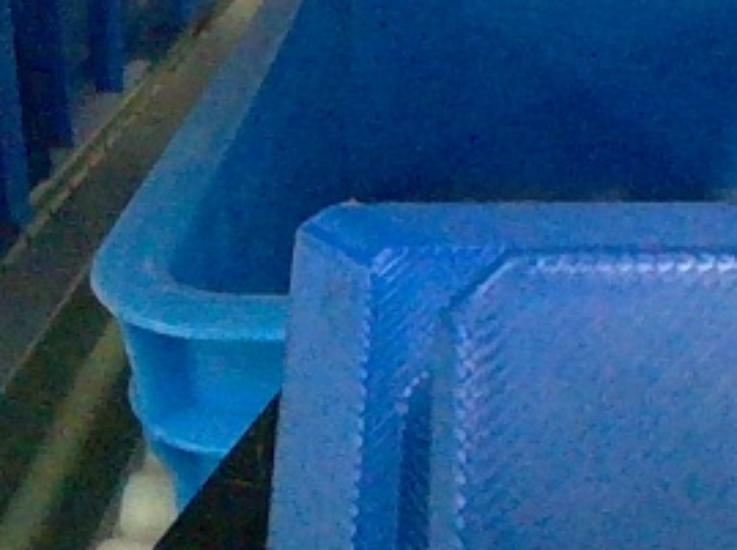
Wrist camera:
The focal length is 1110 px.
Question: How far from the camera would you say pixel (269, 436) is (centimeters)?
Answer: Roughly 7.7 cm.

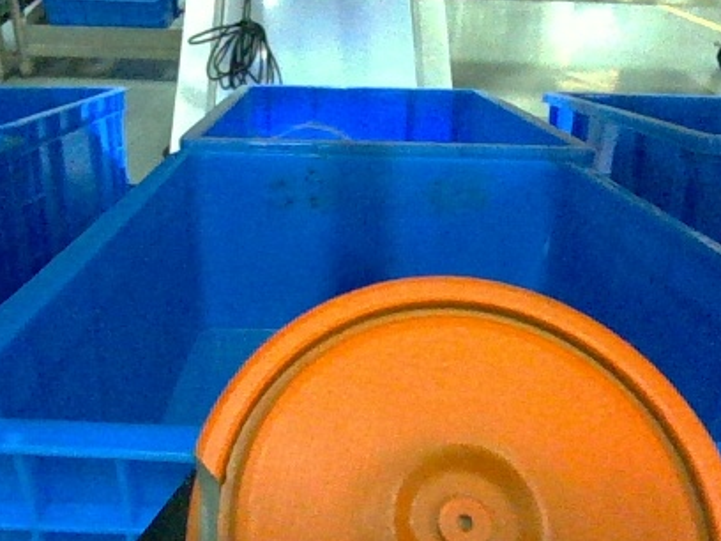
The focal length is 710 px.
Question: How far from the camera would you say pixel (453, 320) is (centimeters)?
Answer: Roughly 6.6 cm.

